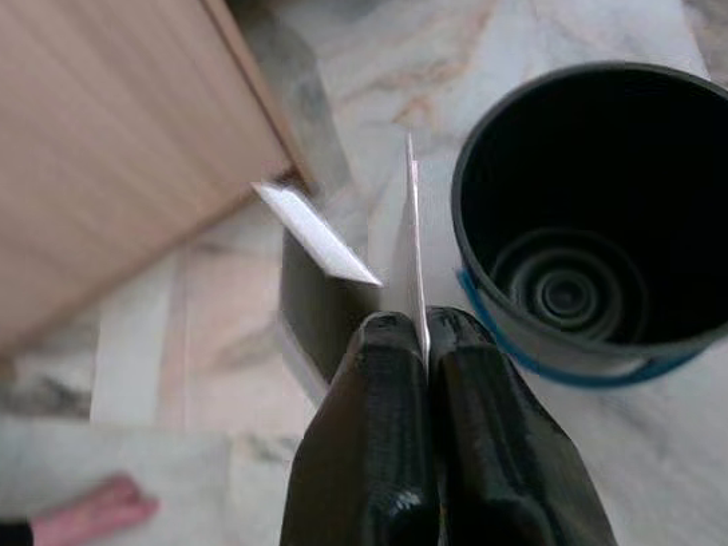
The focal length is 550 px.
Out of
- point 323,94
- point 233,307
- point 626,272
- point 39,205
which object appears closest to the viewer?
point 39,205

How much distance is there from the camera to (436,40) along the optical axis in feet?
3.04

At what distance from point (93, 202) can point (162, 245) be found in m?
0.15

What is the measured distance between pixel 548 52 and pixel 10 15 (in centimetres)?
74.2

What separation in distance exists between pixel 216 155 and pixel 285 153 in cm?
10.7

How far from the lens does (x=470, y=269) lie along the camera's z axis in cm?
46.7

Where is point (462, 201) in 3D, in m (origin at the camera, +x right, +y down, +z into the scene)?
(0.089, -0.065, 0.494)

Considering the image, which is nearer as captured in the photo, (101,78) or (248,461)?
(101,78)

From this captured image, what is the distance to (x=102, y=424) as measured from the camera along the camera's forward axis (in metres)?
0.80

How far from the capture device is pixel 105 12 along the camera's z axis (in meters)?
0.48

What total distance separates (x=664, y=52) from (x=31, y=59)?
33.93 inches

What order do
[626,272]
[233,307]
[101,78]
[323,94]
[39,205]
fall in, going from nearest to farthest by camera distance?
[101,78]
[39,205]
[626,272]
[233,307]
[323,94]

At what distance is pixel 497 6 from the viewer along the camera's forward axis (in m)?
0.93

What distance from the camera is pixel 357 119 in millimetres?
898

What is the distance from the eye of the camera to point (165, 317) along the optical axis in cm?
83.4

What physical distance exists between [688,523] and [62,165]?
2.636 ft

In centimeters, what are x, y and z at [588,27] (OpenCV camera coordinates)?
(36.5, -40.1, 88.6)

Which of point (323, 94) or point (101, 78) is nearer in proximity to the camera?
point (101, 78)

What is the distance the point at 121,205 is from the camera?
2.198 ft

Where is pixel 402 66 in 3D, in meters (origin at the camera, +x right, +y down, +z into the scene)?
(0.063, -0.348, 0.920)

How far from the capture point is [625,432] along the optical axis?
2.149 feet

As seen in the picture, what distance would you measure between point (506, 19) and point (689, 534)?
802 millimetres

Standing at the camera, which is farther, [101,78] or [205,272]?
[205,272]
